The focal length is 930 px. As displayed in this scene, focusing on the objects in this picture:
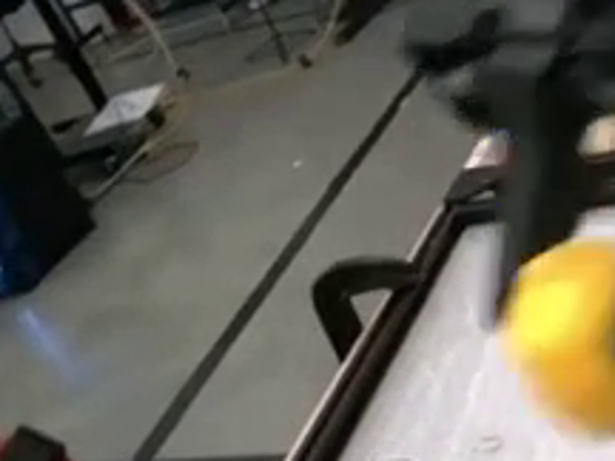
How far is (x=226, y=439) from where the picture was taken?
7.652 feet

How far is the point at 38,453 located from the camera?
6.030 feet

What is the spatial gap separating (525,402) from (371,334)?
0.540 feet

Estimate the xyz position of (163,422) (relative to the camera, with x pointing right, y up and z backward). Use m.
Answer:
(-0.364, -0.507, -2.520)

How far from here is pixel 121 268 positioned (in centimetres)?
353.6

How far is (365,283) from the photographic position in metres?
0.784

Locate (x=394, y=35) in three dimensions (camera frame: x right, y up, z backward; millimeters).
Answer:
(449, 954, -4718)

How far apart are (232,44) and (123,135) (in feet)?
4.148

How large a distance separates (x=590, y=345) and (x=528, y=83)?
0.085 metres

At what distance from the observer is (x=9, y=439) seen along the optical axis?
73.34 inches

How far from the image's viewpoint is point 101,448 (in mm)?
2543

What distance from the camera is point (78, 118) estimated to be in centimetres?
497.4

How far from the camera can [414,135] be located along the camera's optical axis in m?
3.532

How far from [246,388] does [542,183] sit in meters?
2.275

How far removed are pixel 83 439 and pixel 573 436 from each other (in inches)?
88.26

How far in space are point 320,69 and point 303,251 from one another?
6.067ft

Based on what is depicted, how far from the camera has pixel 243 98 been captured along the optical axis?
475.9 cm

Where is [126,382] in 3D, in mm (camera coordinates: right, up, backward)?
(-500, -443, -2797)
